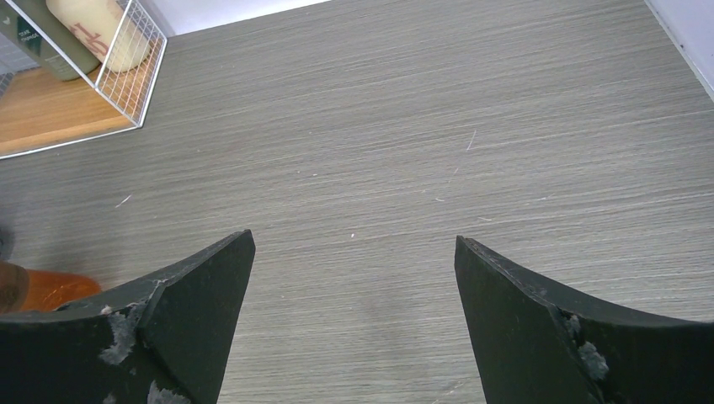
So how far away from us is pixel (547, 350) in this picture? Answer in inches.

3.0 inches

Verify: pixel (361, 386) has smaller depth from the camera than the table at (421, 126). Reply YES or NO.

YES

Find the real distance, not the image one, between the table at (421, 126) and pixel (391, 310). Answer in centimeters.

21.3 centimeters

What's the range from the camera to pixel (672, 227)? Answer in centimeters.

31.5 centimeters

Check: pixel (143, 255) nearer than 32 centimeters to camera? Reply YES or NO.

NO

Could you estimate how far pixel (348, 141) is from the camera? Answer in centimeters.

43.4 centimeters

